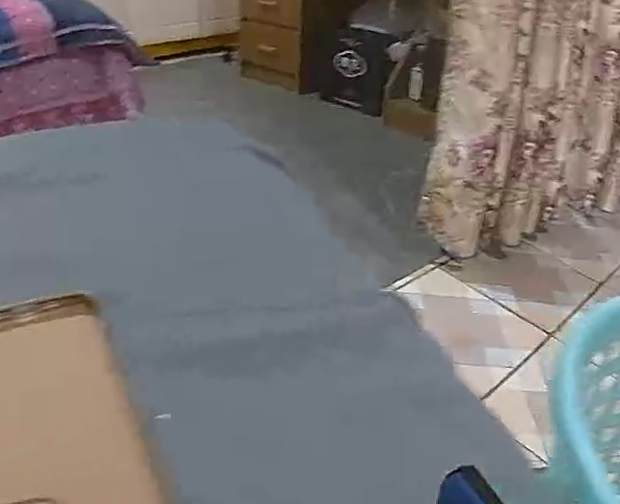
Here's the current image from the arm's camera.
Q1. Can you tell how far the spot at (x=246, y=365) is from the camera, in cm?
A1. 26.0 cm

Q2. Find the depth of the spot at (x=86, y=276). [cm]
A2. 30.7 cm

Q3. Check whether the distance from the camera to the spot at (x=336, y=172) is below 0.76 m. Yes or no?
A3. no

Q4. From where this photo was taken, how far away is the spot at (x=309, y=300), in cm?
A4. 30.4 cm

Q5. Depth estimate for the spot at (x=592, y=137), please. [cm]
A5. 139.4 cm

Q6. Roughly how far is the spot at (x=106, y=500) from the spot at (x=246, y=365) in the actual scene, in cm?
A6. 9.1 cm

